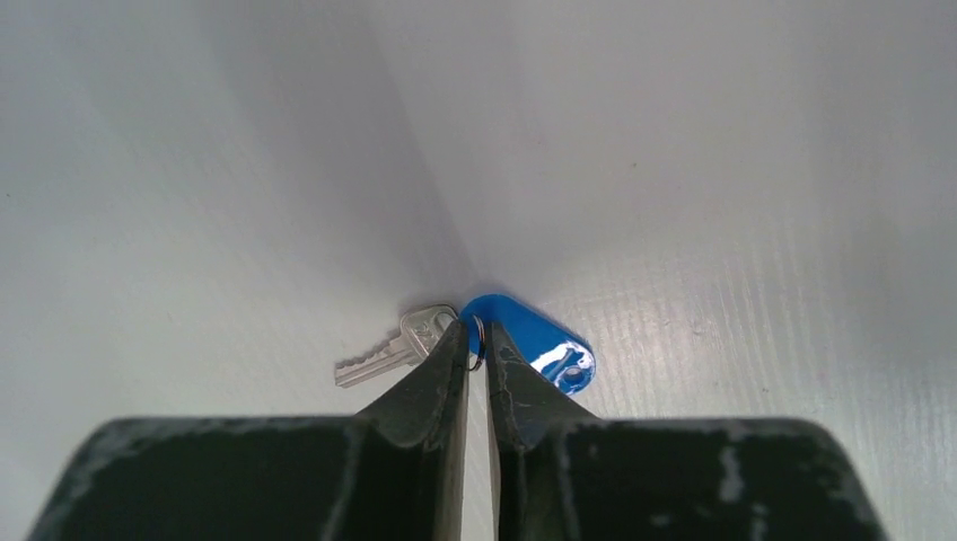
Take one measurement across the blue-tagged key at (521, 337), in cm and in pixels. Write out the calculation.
Physical size ≈ 4.7 cm
Edge pixels: (461, 311), (593, 370)
Size in the image = √((593 − 461)² + (370 − 311)²) = 145 px
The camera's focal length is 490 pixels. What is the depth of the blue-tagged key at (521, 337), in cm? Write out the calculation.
Depth = focal length × physical size / size in the image = 490 × 4.7 / 145 = 15.9 cm
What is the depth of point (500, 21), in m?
0.121
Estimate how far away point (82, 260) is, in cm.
16.1
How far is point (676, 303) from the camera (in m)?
0.148
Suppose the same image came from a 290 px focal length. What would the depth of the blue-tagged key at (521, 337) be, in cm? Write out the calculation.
Depth = focal length × physical size / size in the image = 290 × 4.7 / 145 = 9.4 cm
